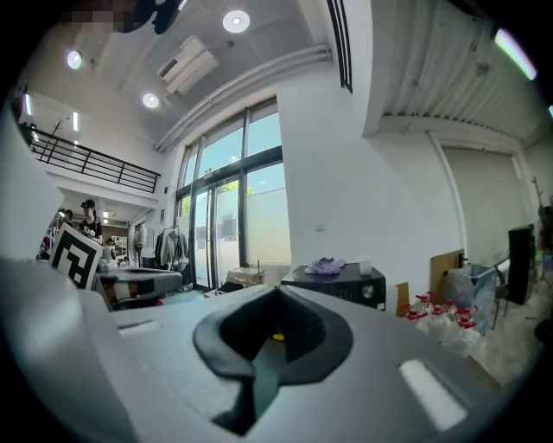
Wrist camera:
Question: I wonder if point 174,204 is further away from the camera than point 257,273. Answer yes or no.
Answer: yes

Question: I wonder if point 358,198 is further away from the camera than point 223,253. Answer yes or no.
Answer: no

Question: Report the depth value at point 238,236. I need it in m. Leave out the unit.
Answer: 2.21

